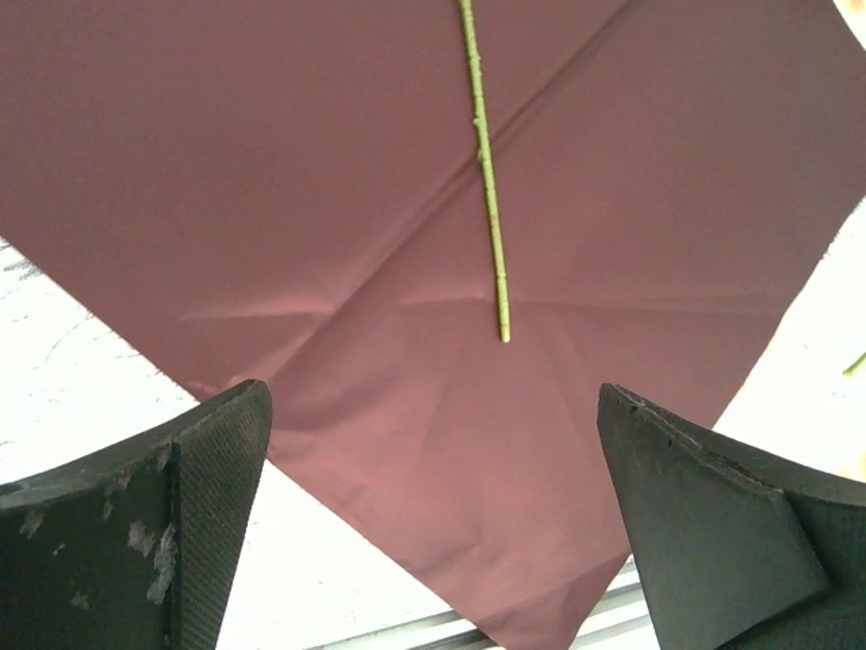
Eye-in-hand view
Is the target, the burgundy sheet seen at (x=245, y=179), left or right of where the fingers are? Left
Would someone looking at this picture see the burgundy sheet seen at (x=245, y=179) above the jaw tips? Yes
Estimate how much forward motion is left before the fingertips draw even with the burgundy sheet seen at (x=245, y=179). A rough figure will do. Approximately 6in
